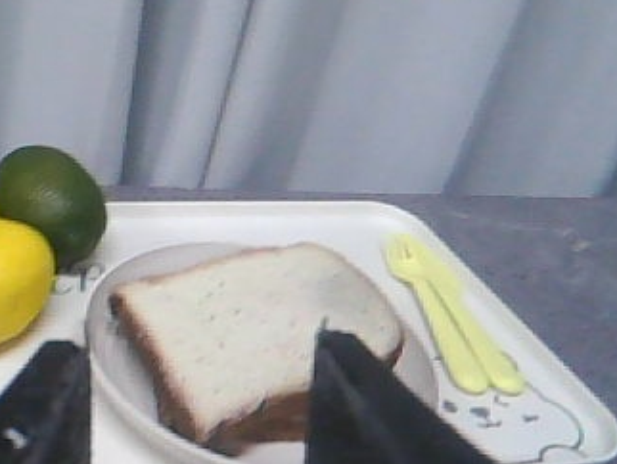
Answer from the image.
Comparing point (596, 407) with point (614, 41), the nearer to the camera is point (596, 407).
The depth of point (215, 284) is 0.511 m.
Seen from the camera, point (548, 229) lies at a depth of 0.791 m.
Point (271, 349) and point (608, 321) differ in depth, and the closer of them is point (271, 349).
Measured from the camera, point (510, 27) is 0.744 m away.
distance from point (608, 321) to point (548, 229) is roughly 0.119 m
The distance from point (215, 284) to point (596, 407) is 0.237 m.
The 3D distance between point (614, 41) and point (271, 349) comes to 0.472 m.
